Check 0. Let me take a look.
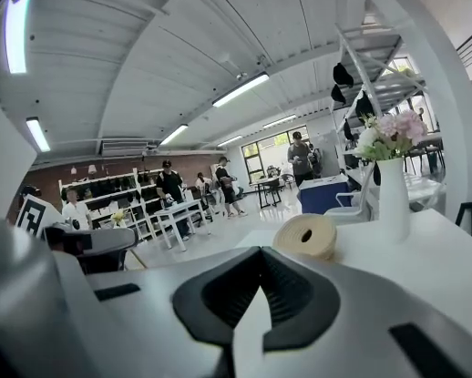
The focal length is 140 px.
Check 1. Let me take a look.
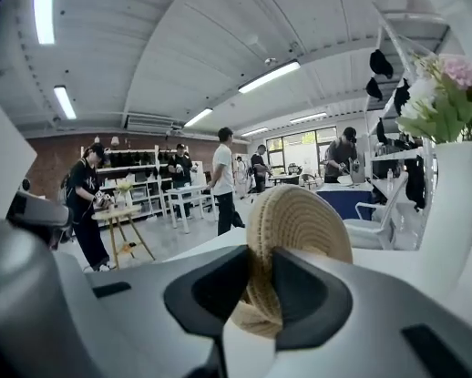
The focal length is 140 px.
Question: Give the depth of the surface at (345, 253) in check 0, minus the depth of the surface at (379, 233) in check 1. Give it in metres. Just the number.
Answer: -0.20

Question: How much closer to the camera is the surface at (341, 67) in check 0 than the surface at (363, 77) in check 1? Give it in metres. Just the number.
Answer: 0.90

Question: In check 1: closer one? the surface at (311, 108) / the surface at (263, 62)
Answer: surface at (263, 62)

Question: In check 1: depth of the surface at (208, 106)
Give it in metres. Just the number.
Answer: 3.27

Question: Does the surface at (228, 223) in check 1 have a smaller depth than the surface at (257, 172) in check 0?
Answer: Yep.

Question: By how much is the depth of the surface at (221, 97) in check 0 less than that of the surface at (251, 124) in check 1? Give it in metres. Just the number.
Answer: 2.31

